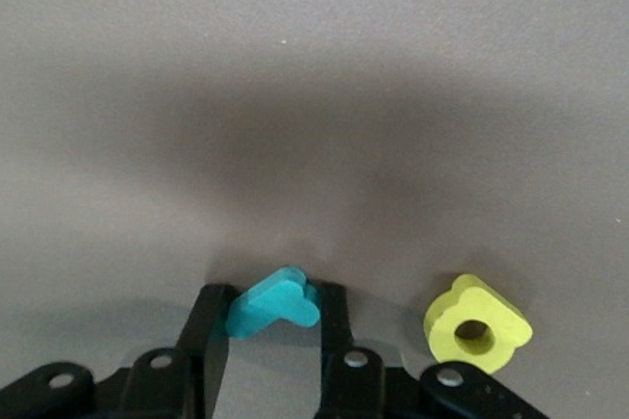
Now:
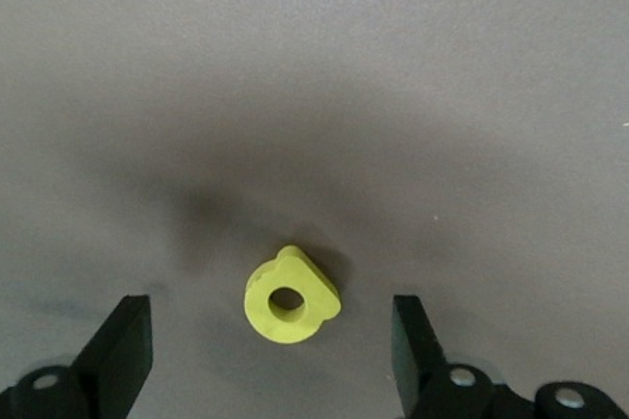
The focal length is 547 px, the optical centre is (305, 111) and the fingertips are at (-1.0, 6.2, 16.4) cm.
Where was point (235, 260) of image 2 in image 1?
[407, 298]
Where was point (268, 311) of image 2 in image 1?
[456, 347]
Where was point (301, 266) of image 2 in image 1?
[484, 295]
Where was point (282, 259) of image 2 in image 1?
[462, 291]
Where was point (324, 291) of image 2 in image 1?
[512, 317]
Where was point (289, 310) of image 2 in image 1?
[478, 342]
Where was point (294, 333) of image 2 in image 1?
[488, 367]
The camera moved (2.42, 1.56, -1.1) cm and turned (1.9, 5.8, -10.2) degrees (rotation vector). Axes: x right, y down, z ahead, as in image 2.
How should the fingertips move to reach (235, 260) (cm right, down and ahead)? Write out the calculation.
Same point in image 1: (407, 298)
Lens distortion: small
Corrected for the turn = (407, 298) rotated by (-1.9, -5.8, 10.2) degrees = (316, 327)
Shift in x = 316 - 235 = 81 px
Pixels from centre = 316 - 305 = 11 px
Depth = (focal length × move right - pixels from centre × move ahead) / shift = (547 × 2.42 - 11 × (-1.1)) / 81 = (1323.74 - (-12.1)) / 81 = 1335.84 / 81 = 16.5 cm
Right of the camera = (x - centre x) × depth / focal length = (235 - 305) × 16.5 / 547 = -2.1 cm
Down from the camera = (y - centre y) × depth / focal length = (260 - 111) × 16.5 / 547 = 4.5 cm
Offset = (right, down, depth) - fingertips = (-2.1, 4.5, 16.5) - (-1.0, 6.2, 16.4) = (-1.1, -1.7, 0.1) cm
Between the fingers? maybe
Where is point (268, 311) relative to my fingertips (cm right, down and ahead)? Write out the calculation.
Same point in image 1: (456, 347)
Lens distortion: small
Corrected for the turn = (456, 347) rotated by (-1.9, -5.8, 10.2) degrees = (355, 382)
Shift in x = 355 - 268 = 87 px
Pixels from centre = 355 - 305 = 50 px
Depth = (focal length × move right - pixels from centre × move ahead) / shift = (547 × 2.42 - 50 × (-1.1)) / 87 = (1323.74 - (-55)) / 87 = 1378.74 / 87 = 15.8 cm
Right of the camera = (x - centre x) × depth / focal length = (268 - 305) × 15.8 / 547 = -1.1 cm
Down from the camera = (y - centre y) × depth / focal length = (311 - 111) × 15.8 / 547 = 5.8 cm
Offset = (right, down, depth) - fingertips = (-1.1, 5.8, 15.8) - (-1.0, 6.2, 16.4) = (-0.1, -0.4, -0.6) cm
Between the fingers? yes
